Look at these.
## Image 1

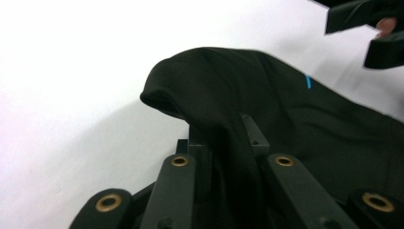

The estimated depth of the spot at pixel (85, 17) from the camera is 256 mm.
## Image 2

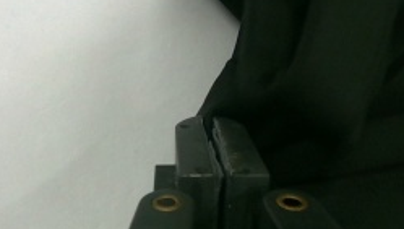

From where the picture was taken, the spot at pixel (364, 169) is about 148 mm away.
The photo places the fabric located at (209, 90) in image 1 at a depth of 90 mm.
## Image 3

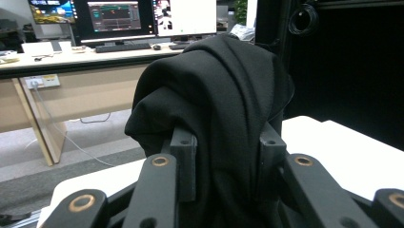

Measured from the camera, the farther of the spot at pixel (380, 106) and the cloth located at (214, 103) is the spot at pixel (380, 106).
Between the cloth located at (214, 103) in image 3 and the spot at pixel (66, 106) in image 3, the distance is 1669 mm.
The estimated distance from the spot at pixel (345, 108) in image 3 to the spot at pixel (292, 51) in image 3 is 508 mm.
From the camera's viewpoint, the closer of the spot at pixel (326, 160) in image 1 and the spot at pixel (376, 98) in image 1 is the spot at pixel (326, 160) in image 1.
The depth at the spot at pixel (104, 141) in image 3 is 1834 mm.
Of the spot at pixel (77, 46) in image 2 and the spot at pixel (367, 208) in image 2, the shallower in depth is the spot at pixel (367, 208) in image 2.
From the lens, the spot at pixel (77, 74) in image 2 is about 165 mm away.
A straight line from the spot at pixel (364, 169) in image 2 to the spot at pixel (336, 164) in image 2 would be 12 mm long.
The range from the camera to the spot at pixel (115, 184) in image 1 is 143 mm.
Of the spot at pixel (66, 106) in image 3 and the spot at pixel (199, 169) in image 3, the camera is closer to the spot at pixel (199, 169) in image 3.
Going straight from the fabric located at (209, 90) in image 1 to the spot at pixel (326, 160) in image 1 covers 146 mm.
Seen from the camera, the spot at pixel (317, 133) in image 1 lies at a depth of 195 mm.
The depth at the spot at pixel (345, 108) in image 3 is 1139 mm.
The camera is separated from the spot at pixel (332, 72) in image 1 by 270 mm.
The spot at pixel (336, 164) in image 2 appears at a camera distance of 147 mm.
